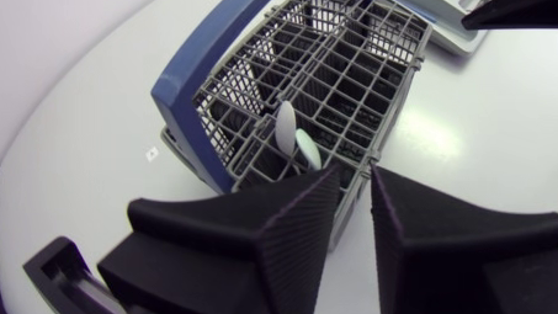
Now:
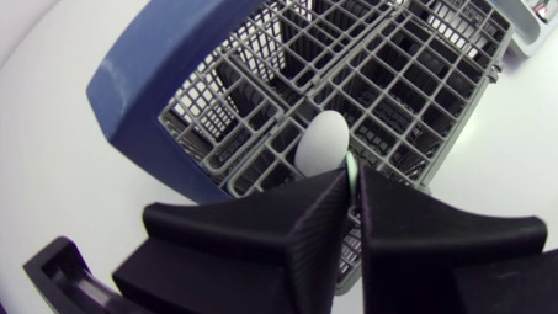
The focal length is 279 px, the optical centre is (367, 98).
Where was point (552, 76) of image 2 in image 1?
[501, 65]
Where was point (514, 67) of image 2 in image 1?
[460, 65]
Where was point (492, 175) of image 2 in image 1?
[457, 159]
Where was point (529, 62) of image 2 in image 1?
[473, 58]
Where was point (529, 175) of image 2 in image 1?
[494, 152]
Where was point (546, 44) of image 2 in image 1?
[488, 39]
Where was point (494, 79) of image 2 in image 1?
[418, 67]
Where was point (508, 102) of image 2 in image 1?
[460, 96]
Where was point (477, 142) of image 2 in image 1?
[437, 134]
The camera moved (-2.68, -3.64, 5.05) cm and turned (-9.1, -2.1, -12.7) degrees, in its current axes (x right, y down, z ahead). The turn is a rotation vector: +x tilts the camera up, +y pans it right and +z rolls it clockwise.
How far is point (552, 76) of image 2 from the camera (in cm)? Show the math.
Match in image 1: (501, 65)
Lens distortion: too large to triangulate
Depth by eye ~ 34.6 cm
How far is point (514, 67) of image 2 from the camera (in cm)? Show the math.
Match in image 1: (460, 65)
Lens distortion: too large to triangulate
Depth by eye ~ 33.6 cm
